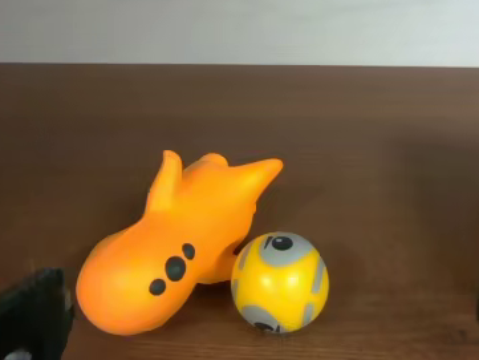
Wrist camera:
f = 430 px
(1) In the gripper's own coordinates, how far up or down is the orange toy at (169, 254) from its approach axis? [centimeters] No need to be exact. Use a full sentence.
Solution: In the gripper's frame, the vertical correction needed to align with the orange toy at (169, 254) is 10 cm down.
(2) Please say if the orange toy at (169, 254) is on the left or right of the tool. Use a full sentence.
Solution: Horizontally, the orange toy at (169, 254) is offset from the gripper to the left.
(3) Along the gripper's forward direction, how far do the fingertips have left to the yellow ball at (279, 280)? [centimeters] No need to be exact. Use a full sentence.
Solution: Moving straight along its axis, the tool tip reaches the level of the yellow ball at (279, 280) after 11 cm.
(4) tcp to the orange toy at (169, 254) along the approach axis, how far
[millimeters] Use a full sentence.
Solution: The fingertips would draw level with the orange toy at (169, 254) after a forward move of 123 mm.
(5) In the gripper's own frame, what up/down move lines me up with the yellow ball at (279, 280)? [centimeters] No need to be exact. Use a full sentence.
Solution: The TCP, moving up or down in the gripper frame to center on the yellow ball at (279, 280), needs to go 10 cm down.
